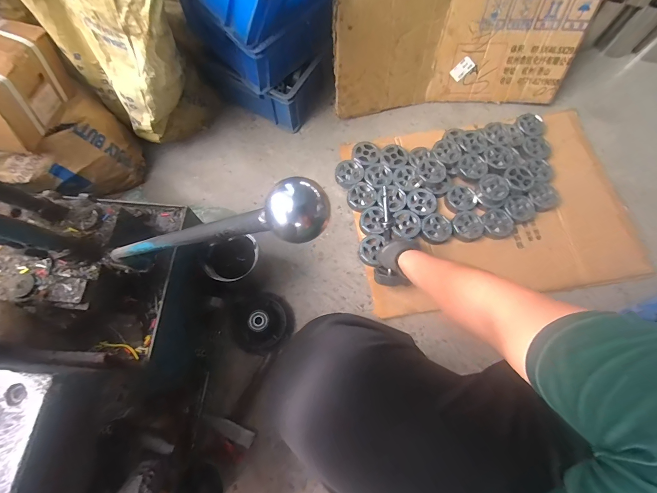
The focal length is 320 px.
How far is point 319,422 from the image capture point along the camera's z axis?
0.952 ft

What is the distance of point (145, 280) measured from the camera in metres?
0.555

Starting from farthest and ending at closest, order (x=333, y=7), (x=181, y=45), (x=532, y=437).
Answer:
1. (x=181, y=45)
2. (x=333, y=7)
3. (x=532, y=437)

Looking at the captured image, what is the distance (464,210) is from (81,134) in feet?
3.157

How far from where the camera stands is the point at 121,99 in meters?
0.728

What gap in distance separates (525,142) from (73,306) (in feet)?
3.641

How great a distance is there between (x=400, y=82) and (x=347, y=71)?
0.586 ft

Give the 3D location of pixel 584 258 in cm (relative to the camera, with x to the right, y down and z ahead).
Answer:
(70.4, 3.4, 87.7)

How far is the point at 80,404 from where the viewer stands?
1.203 feet

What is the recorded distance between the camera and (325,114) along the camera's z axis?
39.34 inches

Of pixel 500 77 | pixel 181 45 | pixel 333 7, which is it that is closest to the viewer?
pixel 333 7

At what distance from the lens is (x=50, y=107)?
2.324 feet

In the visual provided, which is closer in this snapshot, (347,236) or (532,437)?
(532,437)

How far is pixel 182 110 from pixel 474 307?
2.875 feet

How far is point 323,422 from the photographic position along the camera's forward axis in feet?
0.953

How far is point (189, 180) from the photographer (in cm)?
91.3

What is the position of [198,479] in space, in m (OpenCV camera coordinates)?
(-0.266, 0.479, 0.655)

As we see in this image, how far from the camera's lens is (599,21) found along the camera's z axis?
1.026 m

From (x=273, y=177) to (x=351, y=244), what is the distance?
30.3 cm

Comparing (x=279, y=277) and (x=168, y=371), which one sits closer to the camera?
(x=168, y=371)

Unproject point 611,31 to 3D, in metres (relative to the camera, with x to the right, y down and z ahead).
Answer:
(0.932, -0.709, 1.052)

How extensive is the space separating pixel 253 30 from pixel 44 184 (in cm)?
59.3

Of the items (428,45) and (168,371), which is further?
(428,45)
